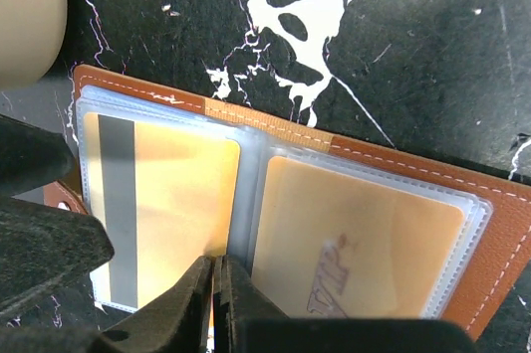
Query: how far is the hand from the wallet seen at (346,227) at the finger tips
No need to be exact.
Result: about 5 centimetres
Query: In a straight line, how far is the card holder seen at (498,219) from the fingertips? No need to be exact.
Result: about 9 centimetres
